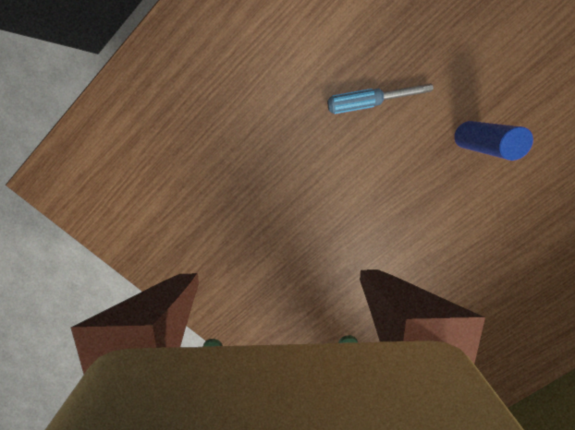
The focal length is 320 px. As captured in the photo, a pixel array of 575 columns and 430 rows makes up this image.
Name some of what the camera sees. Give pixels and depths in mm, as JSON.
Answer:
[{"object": "screwdriver", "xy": [371, 98], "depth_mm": 325}, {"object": "cylinder", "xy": [495, 139], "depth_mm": 291}]

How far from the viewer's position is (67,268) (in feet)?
3.83

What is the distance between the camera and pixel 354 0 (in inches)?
12.22

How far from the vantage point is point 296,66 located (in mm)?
328

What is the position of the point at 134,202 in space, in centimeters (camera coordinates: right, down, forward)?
(-17.6, -1.4, 37.0)

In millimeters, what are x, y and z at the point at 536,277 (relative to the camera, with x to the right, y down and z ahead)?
(325, 82, 424)

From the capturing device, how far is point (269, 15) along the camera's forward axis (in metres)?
0.31

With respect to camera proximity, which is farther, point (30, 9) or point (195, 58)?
point (30, 9)

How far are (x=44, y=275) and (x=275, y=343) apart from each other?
1139mm

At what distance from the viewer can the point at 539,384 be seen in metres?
0.49

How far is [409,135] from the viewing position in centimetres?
35.6

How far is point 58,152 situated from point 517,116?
0.50m

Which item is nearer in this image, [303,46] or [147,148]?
[303,46]

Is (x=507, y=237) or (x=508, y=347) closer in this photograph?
(x=507, y=237)

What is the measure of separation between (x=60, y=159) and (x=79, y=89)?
790mm

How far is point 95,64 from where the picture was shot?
94.6cm

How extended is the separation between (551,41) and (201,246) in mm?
434

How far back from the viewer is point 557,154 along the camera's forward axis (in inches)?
14.53
